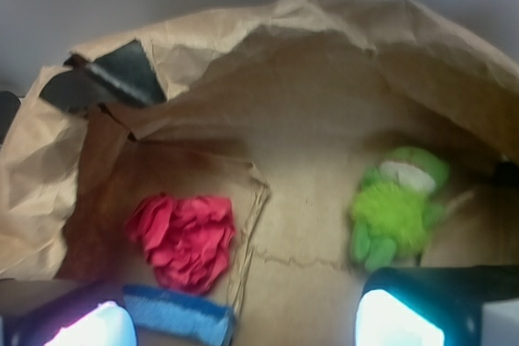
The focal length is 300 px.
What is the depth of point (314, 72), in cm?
14.9
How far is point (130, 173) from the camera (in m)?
0.202
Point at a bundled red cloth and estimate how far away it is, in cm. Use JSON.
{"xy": [185, 239], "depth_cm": 16.7}
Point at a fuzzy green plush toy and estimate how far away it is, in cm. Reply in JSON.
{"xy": [392, 210], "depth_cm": 15.9}
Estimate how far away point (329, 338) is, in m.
0.174
